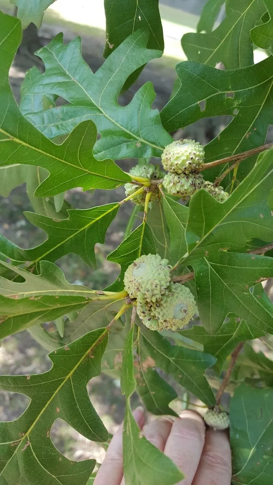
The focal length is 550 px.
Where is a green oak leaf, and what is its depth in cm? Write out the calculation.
Position in the image: (101, 98)
Edge pixels: (37, 54), (168, 143)
Span in the image = √((168 - 37)² + (143 - 54)²) = 158 px
Real span ≈ 8.5 cm
Depth = focal length × real span / span in the image = 550 × 8.5 / 158 = 29.6 cm
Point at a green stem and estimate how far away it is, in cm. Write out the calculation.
Position in the image: (131, 221)
Edge pixels: (125, 238), (138, 205)
Span in the image = √((138 - 125)² + (238 - 205)²) = 35 px
Real span ≈ 2.3 cm
Depth = focal length × real span / span in the image = 550 × 2.3 / 35 = 36.1 cm
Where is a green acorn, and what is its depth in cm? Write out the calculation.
Position in the image: (147, 278)
Edge pixels: (133, 297), (161, 259)
Span in the image = √((161 - 133)² + (297 - 259)²) = 47 px
Real span ≈ 2.2 cm
Depth = focal length × real span / span in the image = 550 × 2.2 / 47 = 25.7 cm
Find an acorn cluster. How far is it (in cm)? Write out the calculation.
Position in the image: (158, 294)
Edge pixels: (134, 261), (182, 327)
Span in the image = √((182 - 134)² + (327 - 261)²) = 82 px
Real span ≈ 3.7 cm
Depth = focal length × real span / span in the image = 550 × 3.7 / 82 = 24.8 cm
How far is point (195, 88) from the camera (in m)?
0.280
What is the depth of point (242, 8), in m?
0.307
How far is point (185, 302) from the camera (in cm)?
25.1
